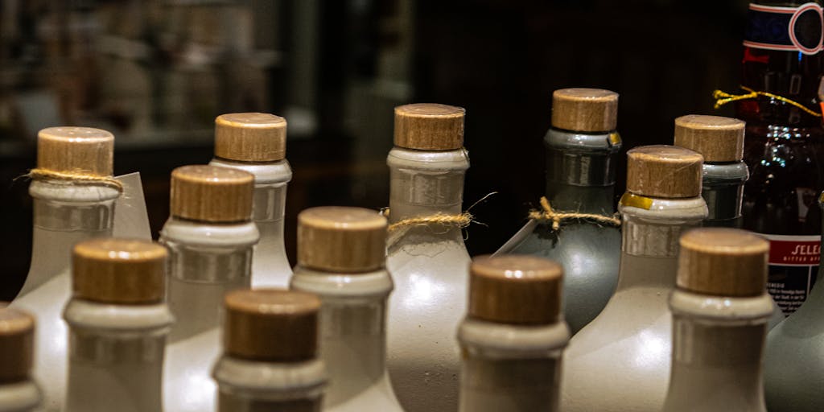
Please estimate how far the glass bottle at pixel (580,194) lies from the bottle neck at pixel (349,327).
approximately 24.7 centimetres

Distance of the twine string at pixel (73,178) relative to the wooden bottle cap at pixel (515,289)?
approximately 21.9 centimetres

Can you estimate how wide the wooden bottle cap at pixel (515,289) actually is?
approximately 3.1 centimetres

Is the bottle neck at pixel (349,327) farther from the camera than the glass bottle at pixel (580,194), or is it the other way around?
the glass bottle

